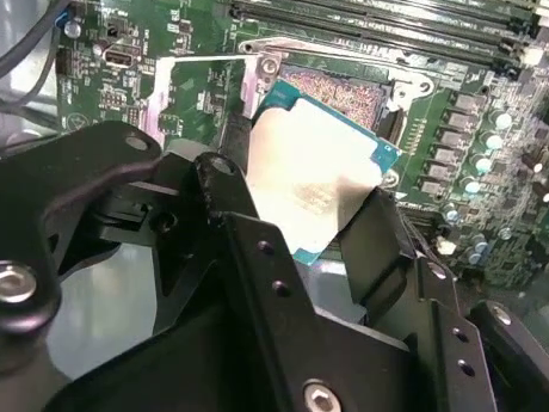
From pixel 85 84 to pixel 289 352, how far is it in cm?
22.6

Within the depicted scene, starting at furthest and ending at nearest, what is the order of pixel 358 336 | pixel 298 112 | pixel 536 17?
pixel 536 17
pixel 298 112
pixel 358 336

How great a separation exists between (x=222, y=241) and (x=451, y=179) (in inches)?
8.64

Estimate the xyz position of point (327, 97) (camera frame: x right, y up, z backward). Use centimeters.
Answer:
(2.8, 5.7, -24.7)

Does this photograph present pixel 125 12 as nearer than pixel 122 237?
No

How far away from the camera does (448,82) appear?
246mm

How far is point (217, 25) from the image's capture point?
0.23 meters

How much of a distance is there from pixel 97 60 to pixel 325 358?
0.22m

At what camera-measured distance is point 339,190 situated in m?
0.15

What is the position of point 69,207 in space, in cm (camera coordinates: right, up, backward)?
(-3.6, 0.0, -8.2)

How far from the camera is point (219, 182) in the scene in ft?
0.35

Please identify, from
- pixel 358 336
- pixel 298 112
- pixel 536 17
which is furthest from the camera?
pixel 536 17

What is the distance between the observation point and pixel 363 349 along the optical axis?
0.09 metres

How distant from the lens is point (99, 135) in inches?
3.92

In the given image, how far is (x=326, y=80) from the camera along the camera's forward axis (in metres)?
0.24

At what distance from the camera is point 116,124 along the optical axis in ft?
0.35

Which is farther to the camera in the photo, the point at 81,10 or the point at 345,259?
the point at 81,10

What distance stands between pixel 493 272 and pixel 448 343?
0.25 m

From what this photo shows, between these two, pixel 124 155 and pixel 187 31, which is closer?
pixel 124 155

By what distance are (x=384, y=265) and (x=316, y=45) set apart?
0.477 ft

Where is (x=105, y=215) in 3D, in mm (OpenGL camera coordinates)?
(-36, -2, -101)

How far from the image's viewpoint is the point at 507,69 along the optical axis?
228 mm

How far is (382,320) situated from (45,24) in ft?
0.61
